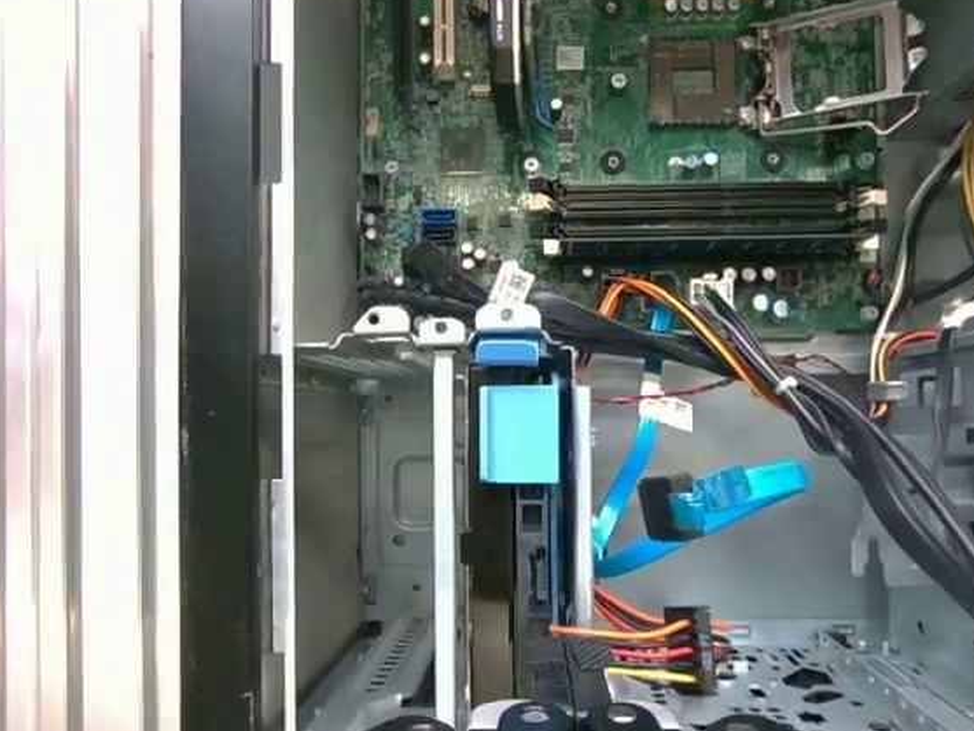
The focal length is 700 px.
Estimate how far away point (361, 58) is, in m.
0.33
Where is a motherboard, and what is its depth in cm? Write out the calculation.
Location: (562, 125)
Edges: (362, 156), (878, 156)
Apparent size = 878 - 362 = 516 px
True size ~ 24.2 cm
Distance from the camera = focal length * true size / apparent size = 700 * 24.2 / 516 = 32.8 cm
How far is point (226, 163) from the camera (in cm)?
17.3
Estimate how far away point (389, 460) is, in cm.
34.2
